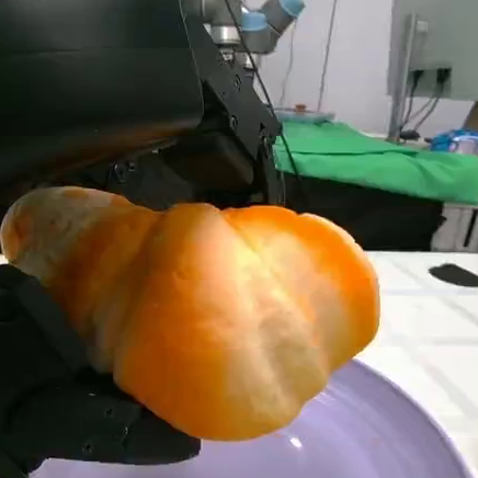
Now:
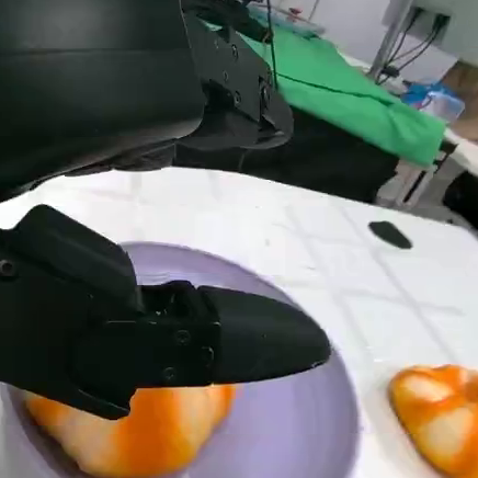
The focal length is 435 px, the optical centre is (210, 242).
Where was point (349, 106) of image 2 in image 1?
[372, 164]
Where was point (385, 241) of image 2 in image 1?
[453, 284]
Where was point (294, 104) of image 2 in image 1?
[310, 174]
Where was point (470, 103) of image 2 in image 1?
out of view
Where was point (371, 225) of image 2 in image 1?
[431, 271]
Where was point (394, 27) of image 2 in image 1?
[398, 92]
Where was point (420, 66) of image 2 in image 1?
[437, 122]
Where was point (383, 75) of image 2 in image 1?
[402, 139]
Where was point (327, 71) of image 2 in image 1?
[342, 142]
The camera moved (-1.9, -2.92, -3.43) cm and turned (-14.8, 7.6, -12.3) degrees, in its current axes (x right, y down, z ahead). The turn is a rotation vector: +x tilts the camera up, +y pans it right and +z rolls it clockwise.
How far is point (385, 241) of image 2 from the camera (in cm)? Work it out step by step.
In image 1: (453, 284)
Lens distortion: small
Corrected for the turn = (453, 284) rotated by (14.8, -7.6, 12.3) degrees = (380, 214)
Shift in y = 214 − 241 = -27 px
Pixels from centre = 214 − 242 = -28 px
Depth = (focal length × move down − pixels from centre × move ahead) ÷ shift = (435 × (-2.92) − (-28) × (-3.43)) ÷ (-27) = (-1270.2 − 96.04) ÷ (-27) = -1366.24 ÷ (-27) = 50.6 cm
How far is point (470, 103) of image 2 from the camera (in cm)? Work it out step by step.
In image 1: out of view, so can't triangulate
Estimated depth ≈ 103.7 cm
